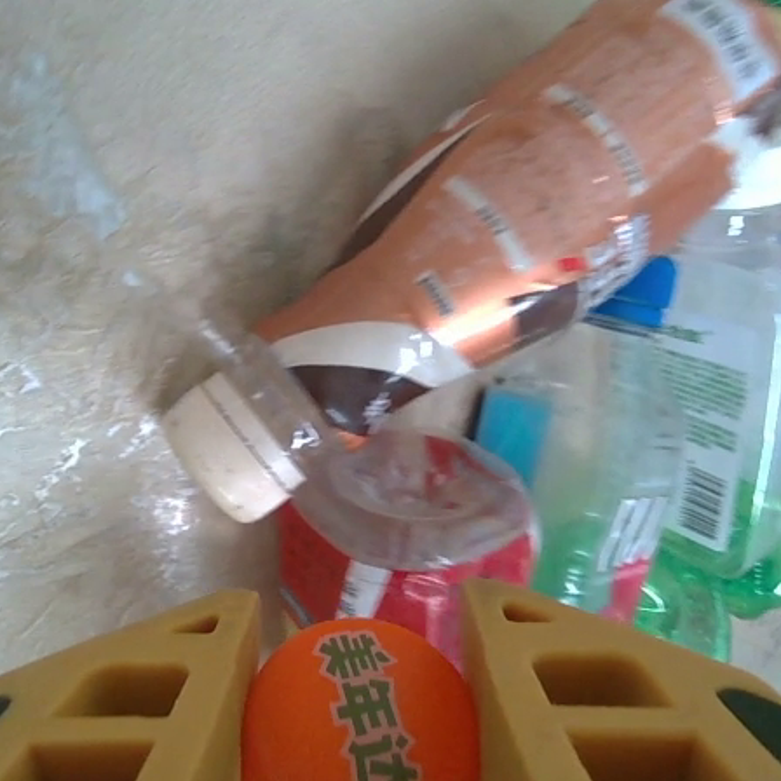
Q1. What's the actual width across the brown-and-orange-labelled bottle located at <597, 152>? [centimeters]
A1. 5.2cm

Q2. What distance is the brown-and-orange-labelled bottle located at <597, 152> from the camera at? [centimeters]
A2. 14.4cm

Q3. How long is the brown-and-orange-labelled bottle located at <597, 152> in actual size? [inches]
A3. 6.5in

